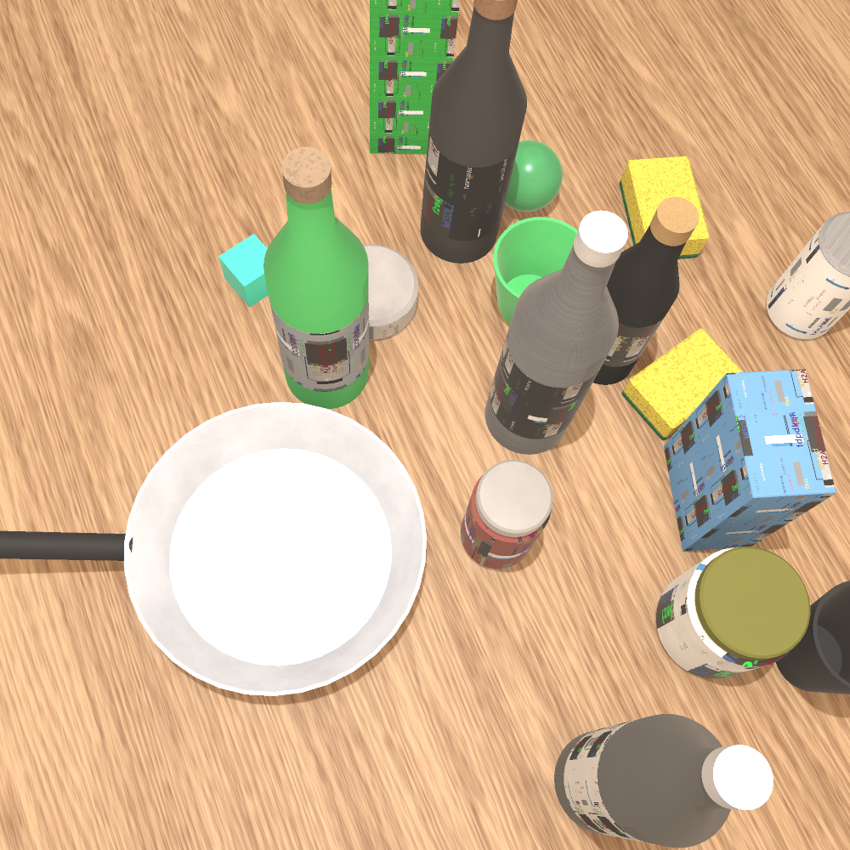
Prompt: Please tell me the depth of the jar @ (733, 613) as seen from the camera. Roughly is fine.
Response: 69 cm

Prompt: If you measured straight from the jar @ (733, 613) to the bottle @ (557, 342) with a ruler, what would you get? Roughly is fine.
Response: 24 cm

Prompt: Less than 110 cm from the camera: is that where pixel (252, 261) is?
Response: yep

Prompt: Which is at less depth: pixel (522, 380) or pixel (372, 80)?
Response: pixel (522, 380)

